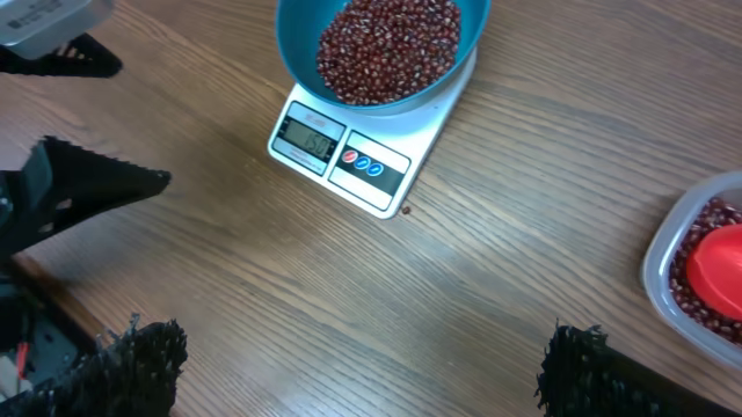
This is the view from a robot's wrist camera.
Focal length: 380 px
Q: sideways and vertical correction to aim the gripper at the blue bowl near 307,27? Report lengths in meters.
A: left 0.06, up 0.08
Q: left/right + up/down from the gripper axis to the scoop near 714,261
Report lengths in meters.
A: right 0.23, down 0.07
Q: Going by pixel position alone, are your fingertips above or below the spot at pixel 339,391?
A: above
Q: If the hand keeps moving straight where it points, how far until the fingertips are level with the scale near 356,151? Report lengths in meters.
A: 0.28
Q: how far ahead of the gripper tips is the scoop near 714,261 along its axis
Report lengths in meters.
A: 0.14
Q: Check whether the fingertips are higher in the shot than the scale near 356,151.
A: no
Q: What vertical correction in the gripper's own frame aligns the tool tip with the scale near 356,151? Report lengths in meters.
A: down 0.03
